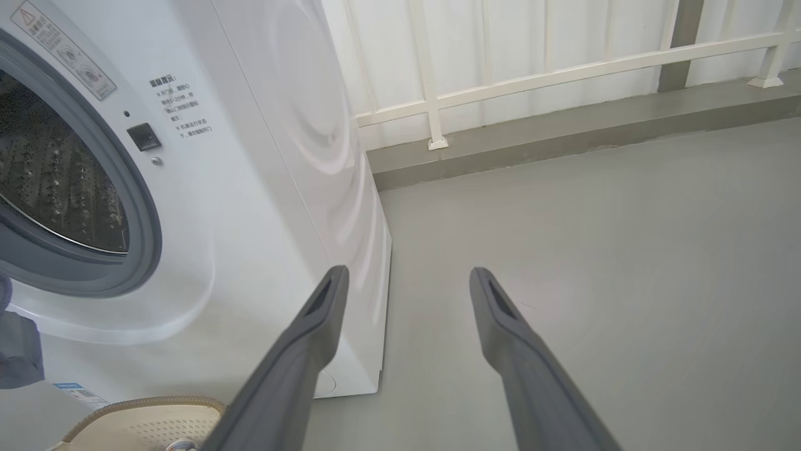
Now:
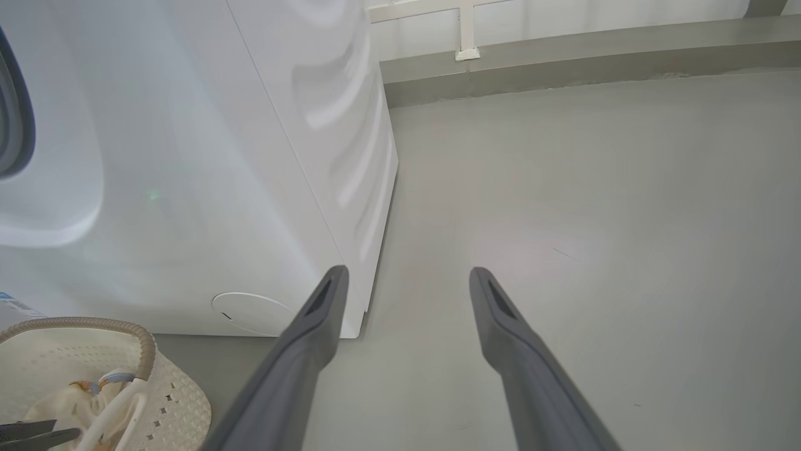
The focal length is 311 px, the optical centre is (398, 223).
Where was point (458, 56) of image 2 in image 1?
[430, 147]
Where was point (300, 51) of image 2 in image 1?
[330, 196]
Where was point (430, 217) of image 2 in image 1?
[422, 285]
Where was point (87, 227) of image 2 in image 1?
[181, 325]
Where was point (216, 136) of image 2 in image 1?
[296, 267]
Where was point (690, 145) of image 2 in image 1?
[617, 209]
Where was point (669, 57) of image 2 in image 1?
[596, 136]
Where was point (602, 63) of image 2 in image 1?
[545, 145]
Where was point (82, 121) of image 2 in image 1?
[203, 261]
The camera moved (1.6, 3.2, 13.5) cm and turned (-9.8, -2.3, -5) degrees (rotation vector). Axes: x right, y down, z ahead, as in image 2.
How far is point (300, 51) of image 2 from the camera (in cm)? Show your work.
In image 1: (330, 196)
Lens distortion: small
Without the rotation = (330, 196) rotated by (9.8, 2.3, 5) degrees = (346, 136)
Parallax in y = 136 − 51 = 85 px
Pixels from centre = 136 − 223 = -87 px
Depth = (focal length × move down − pixels from centre × move ahead) / parallax = (311 × 3.2 − (-87) × 13.5) / 85 = (995.2 − (-1174.5)) / 85 = 2169.7 / 85 = 25.5 cm
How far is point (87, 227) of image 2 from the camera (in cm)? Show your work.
In image 1: (181, 325)
Lens distortion: too large to triangulate
Depth ≈ 26.5 cm
